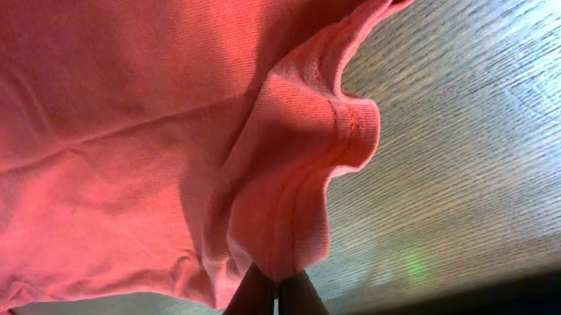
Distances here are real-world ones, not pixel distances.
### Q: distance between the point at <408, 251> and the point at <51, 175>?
Approximately 19.5 centimetres

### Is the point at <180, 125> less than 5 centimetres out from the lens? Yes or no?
No

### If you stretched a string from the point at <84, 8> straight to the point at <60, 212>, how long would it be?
Approximately 13.3 centimetres

